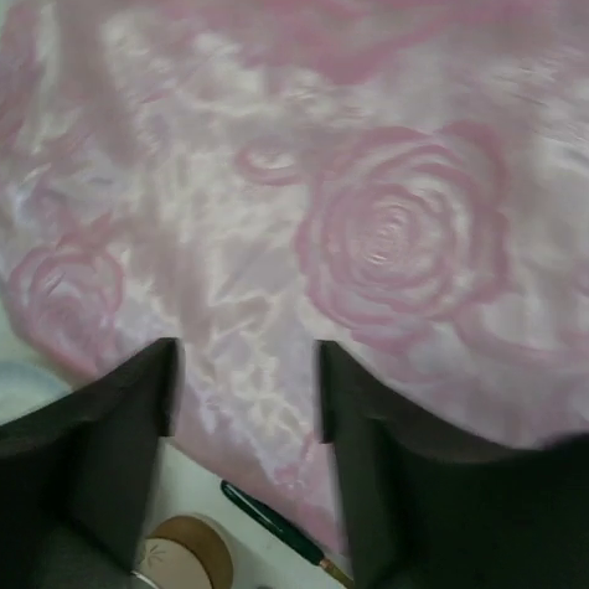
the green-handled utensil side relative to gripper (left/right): right
